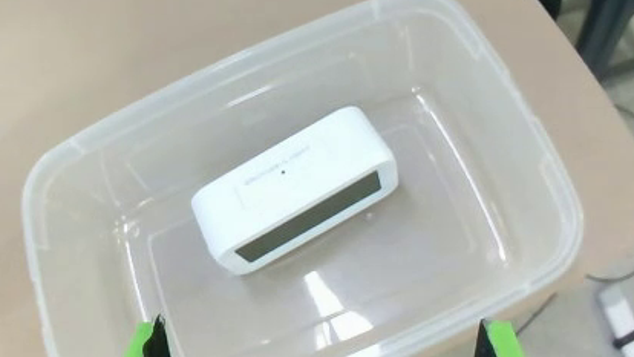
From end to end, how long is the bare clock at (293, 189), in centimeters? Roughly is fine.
13

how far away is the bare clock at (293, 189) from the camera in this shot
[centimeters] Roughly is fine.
35

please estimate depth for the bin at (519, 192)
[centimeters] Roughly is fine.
35

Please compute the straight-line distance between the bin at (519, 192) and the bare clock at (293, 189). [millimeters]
149

